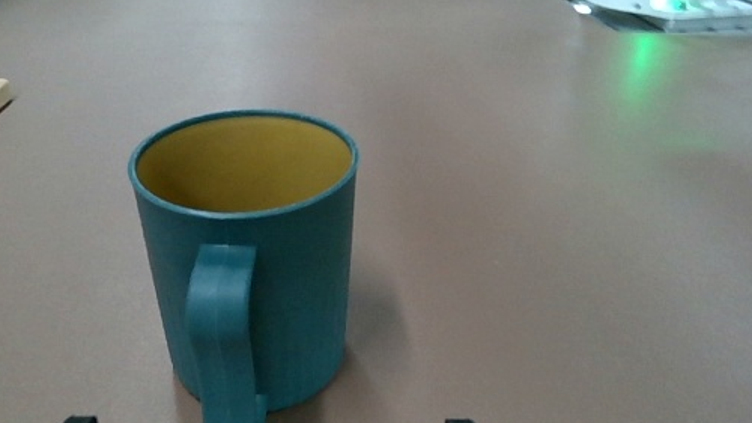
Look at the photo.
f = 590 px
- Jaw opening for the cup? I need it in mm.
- Approx. 71 mm
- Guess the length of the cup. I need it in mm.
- Approx. 118 mm
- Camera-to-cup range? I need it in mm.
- Approx. 251 mm
